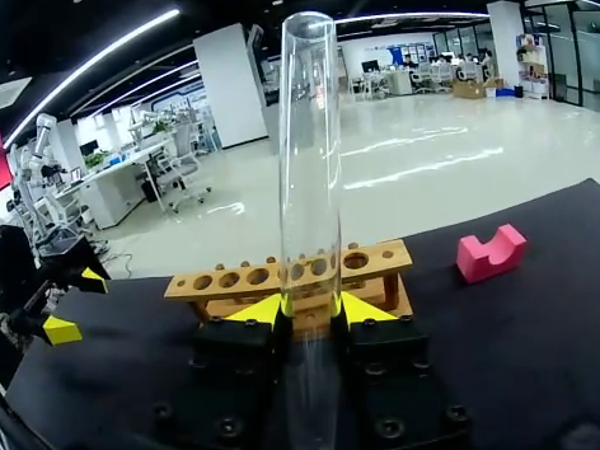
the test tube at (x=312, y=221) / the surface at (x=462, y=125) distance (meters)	4.147
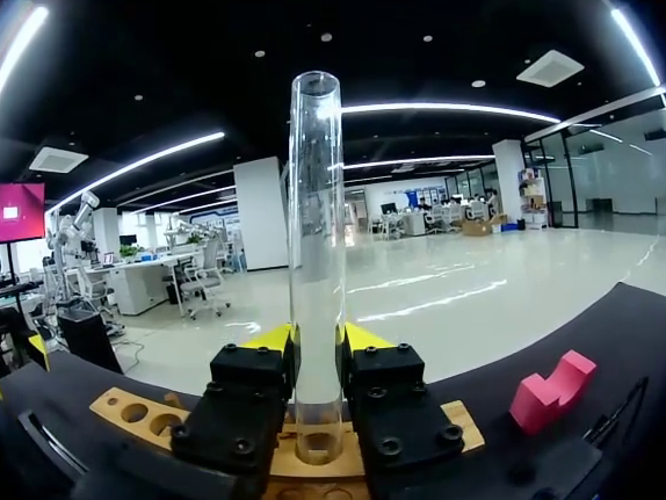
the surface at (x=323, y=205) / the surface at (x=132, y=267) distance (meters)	3.741
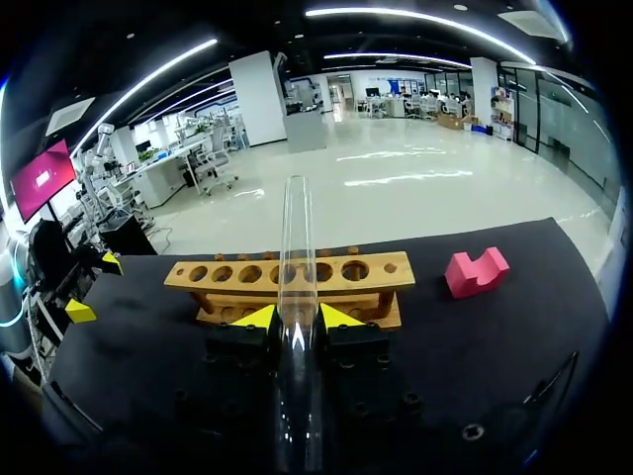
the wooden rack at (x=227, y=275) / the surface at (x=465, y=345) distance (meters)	0.257
